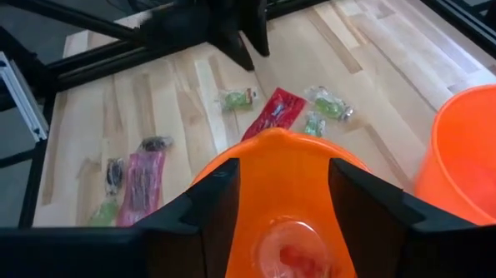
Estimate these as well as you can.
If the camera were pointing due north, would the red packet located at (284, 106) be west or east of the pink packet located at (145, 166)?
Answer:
east
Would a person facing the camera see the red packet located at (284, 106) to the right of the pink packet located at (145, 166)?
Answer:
no
